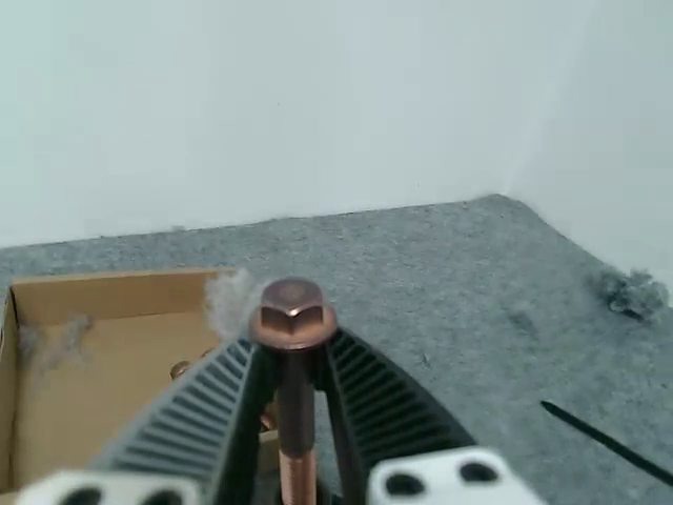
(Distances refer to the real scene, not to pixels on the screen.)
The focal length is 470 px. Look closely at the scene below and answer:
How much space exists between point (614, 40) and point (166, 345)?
1.878 feet

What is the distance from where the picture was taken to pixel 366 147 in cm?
56.0

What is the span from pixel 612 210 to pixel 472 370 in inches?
13.86

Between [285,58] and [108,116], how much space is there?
6.60 inches

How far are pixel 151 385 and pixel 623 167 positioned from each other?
55.4cm

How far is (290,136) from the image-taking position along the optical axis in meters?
0.509

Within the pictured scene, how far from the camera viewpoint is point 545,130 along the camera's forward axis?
634 millimetres

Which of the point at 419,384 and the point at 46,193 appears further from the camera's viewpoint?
the point at 46,193

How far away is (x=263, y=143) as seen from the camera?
500 mm

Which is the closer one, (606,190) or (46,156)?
(46,156)

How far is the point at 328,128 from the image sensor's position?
0.523 metres

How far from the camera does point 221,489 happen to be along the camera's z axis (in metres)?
0.075

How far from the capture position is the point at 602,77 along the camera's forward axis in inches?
22.00

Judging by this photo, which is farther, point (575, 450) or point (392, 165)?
point (392, 165)

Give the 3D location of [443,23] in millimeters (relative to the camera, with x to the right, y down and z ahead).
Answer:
(114, -246, 502)

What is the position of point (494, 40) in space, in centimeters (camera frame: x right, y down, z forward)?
(18.2, -24.8, 54.5)

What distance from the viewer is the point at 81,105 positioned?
1.306 feet
